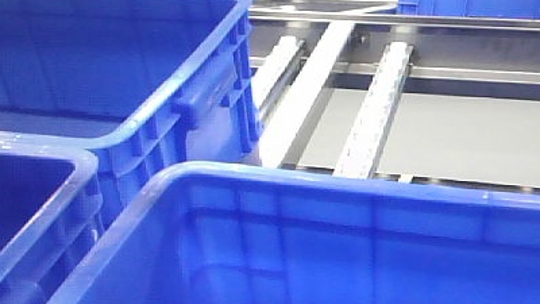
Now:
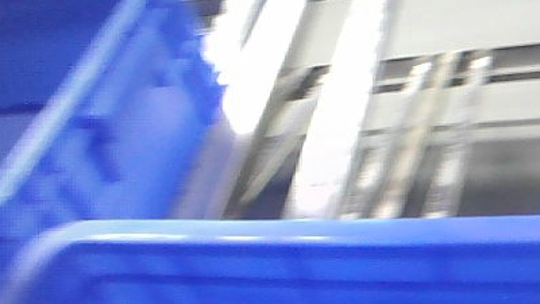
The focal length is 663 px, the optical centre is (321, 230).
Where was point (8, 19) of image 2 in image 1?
[84, 35]
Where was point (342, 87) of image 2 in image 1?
[357, 146]
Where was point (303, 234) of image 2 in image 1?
[385, 188]
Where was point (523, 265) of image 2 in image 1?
out of view
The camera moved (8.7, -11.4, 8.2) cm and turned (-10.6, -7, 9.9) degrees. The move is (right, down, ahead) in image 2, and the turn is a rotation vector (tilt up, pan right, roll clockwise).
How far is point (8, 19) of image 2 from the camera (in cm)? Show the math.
Match in image 1: (84, 35)
Lens distortion: small
With the camera's turn undone = (84, 35) rotated by (10.6, 7, -9.9) degrees = (118, -57)
Shift in x = 118 - 8 = 110 px
Pixels from centre = 118 - 321 = -203 px
Depth = (focal length · move right - pixels from centre · move ahead) / shift = (663 · 8.7 - (-203) · 8.2) / 110 = (5768.1 - (-1664.6)) / 110 = 7432.7 / 110 = 67.6 cm
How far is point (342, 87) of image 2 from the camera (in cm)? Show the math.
Match in image 1: (357, 146)
Lens distortion: small
With the camera's turn undone = (357, 146) rotated by (10.6, 7, -9.9) degrees = (415, 3)
Shift in y = 3 - 87 = -84 px
Pixels from centre = 3 - 230 = -227 px
Depth = (focal length · move down - pixels from centre · move ahead) / shift = (663 · (-11.4) - (-227) · 8.2) / (-84) = (-7558.2 - (-1861.4)) / (-84) = -5696.8 / (-84) = 67.8 cm
